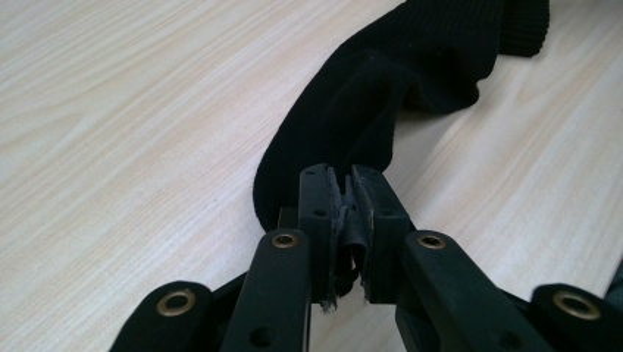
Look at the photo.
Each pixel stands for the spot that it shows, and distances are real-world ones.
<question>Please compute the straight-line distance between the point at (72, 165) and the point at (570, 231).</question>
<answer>roughly 9 inches</answer>
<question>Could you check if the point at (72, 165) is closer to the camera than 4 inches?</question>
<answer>no</answer>
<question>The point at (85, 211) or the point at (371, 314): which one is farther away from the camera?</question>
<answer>the point at (85, 211)</answer>
